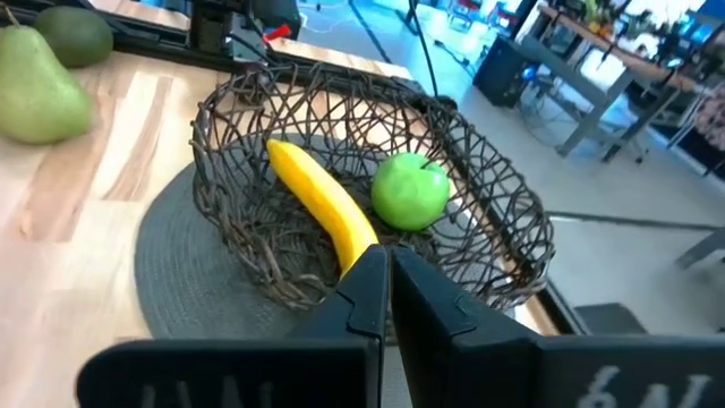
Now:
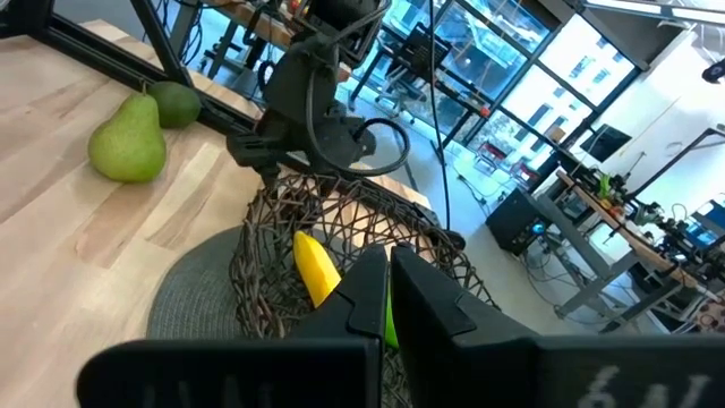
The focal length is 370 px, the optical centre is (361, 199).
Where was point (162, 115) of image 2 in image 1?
[63, 51]
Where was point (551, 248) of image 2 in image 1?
[543, 91]
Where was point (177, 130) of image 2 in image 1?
[97, 67]
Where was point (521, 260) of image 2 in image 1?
[516, 111]
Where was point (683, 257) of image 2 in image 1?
[679, 61]
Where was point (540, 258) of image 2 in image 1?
[535, 104]
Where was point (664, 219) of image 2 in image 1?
[657, 25]
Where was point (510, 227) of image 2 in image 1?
[498, 80]
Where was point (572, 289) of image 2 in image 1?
[571, 126]
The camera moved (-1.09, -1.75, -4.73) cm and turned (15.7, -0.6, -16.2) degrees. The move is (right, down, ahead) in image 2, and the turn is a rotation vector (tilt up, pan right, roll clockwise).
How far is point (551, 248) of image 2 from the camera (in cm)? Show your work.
In image 1: (543, 91)
Lens distortion: small
Corrected for the turn = (543, 91) rotated by (-15.7, 0.6, 16.2) degrees = (552, 248)
Parallax in x = 552 - 551 = 1 px, too small to triangulate
Depth ≈ 349.8 cm
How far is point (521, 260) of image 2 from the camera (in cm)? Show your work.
In image 1: (516, 111)
Lens distortion: small
Corrected for the turn = (516, 111) rotated by (-15.7, 0.6, 16.2) degrees = (523, 259)
Parallax in x = 523 - 521 = 2 px, too small to triangulate
Depth ≈ 337.5 cm
